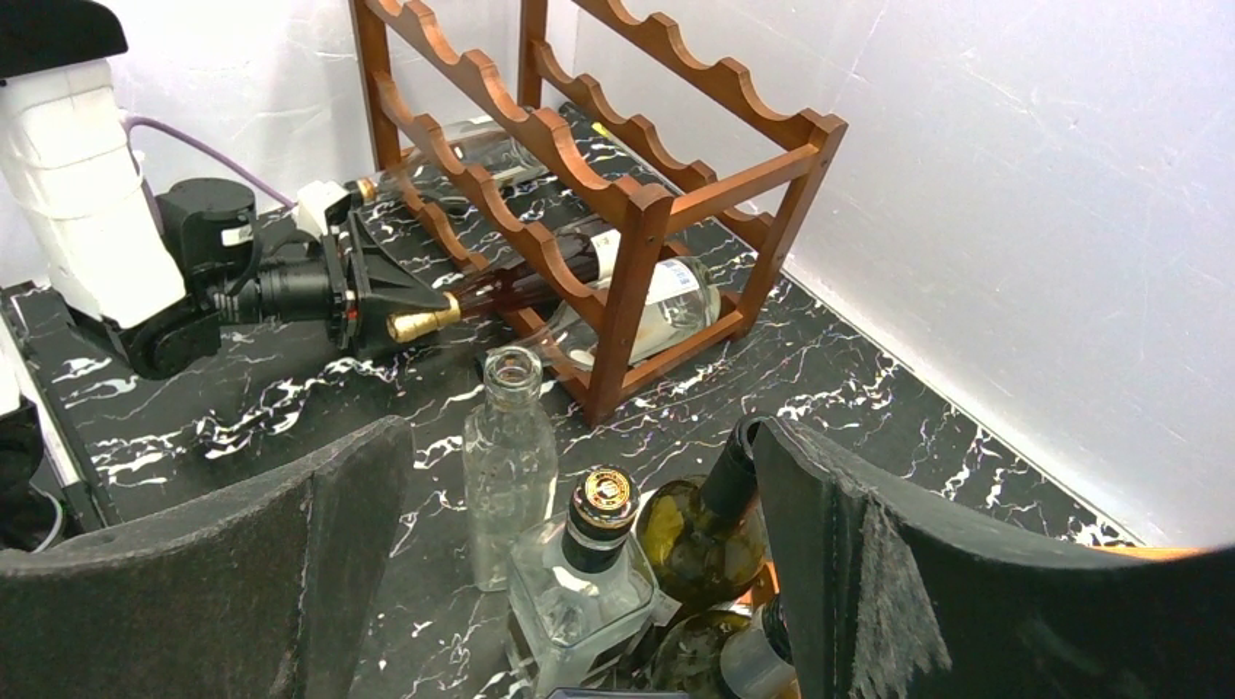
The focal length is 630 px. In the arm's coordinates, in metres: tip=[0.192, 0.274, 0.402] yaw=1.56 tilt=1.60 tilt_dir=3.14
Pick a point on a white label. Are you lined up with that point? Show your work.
White label: at (666, 605)
Spot straight below the gripper: below the picture
Error right in the picture ≈ 0.067 m
Error up in the picture ≈ 0.042 m
Picture right, in the arm's axes = (cos(yaw), sin(yaw)) = (cos(1.56), sin(1.56)) = (0.011, 1.000)
Picture up, in the arm's axes = (-sin(yaw), cos(yaw)) = (-1.000, 0.011)
Move = error right * picture right + error up * picture up = 0.067 * (0.011, 1.000) + 0.042 * (-1.000, 0.011) = (-0.041, 0.067) m
Target = tip + move = (0.192, 0.274) + (-0.041, 0.067) = (0.151, 0.341) m
Length of the move = sqrt((-0.041)^2 + 0.067^2) = 0.079 m
Lined up (within 0.02 m)? 0.079 >= 0.02, so no
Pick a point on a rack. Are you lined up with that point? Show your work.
Rack: at (641, 210)
Spot straight below the gripper: below the picture
Error right in the picture ≈ 0.042 m
Error up in the picture ≈ 0.253 m
Picture right, in the arm's axes = (cos(yaw), sin(yaw)) = (cos(1.56), sin(1.56)) = (0.011, 1.000)
Picture up, in the arm's axes = (-sin(yaw), cos(yaw)) = (-1.000, 0.011)
Move = error right * picture right + error up * picture up = 0.042 * (0.011, 1.000) + 0.253 * (-1.000, 0.011) = (-0.253, 0.045) m
Target = tip + move = (0.192, 0.274) + (-0.253, 0.045) = (-0.061, 0.319) m
Length of the move = sqrt((-0.253)^2 + 0.045^2) = 0.257 m
Lined up (within 0.02 m)? 0.257 >= 0.02, so no
